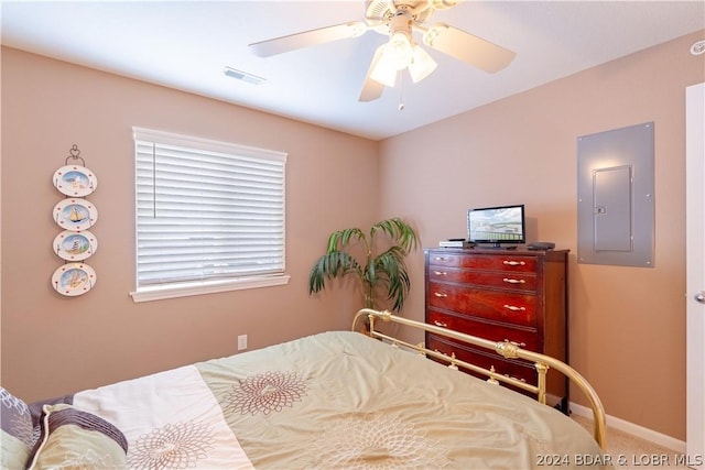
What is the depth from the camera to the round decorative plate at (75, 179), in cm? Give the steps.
Edges: (52, 181), (97, 181)
True span across the line of sight ≈ 30.9 cm
Span in pixels = 97 - 52 = 45 px
Focal length ≈ 320 px
Depth = focal length · true span / span in pixels = 320 · 30.9 / 45 = 219.7 cm
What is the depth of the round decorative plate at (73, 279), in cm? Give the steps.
Edges: (51, 279), (96, 279)
True span across the line of sight ≈ 31.6 cm
Span in pixels = 96 - 51 = 45 px
Depth = focal length · true span / span in pixels = 320 · 31.6 / 45 = 224.7 cm
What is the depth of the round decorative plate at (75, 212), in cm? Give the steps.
Edges: (52, 214), (98, 214)
True span across the line of sight ≈ 31.5 cm
Span in pixels = 98 - 52 = 46 px
Depth = focal length · true span / span in pixels = 320 · 31.5 / 46 = 219.1 cm
